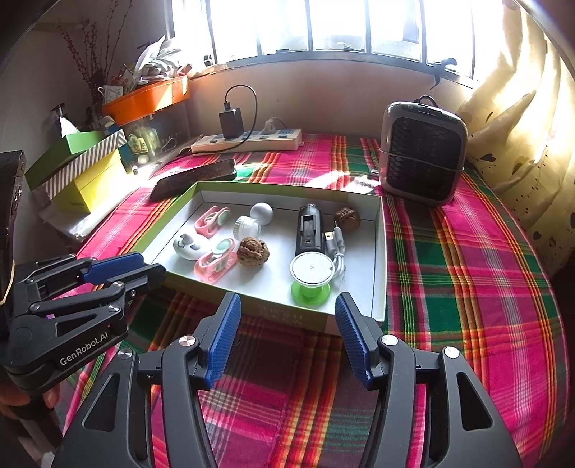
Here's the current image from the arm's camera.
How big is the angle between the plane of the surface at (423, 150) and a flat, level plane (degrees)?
84
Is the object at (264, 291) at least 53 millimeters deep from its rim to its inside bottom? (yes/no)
No.
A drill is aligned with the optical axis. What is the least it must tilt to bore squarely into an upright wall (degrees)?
42
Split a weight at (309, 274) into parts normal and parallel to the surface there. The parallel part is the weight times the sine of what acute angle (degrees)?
3
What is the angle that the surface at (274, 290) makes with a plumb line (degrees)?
90
